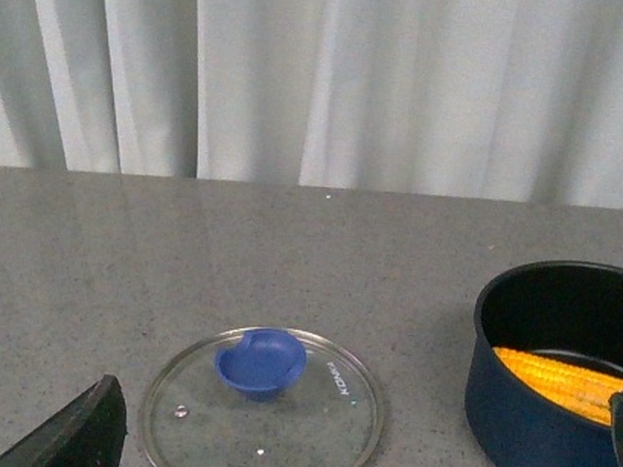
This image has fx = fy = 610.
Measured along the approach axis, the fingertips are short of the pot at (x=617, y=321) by 29.2 centimetres.
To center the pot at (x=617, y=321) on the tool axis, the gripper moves 22.2 centimetres to the right and 18.5 centimetres down.
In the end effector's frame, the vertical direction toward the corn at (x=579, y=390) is down.
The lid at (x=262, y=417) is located 33.3 centimetres from the end effector's fingertips.
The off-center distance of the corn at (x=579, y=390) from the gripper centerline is 17.2 centimetres to the right.
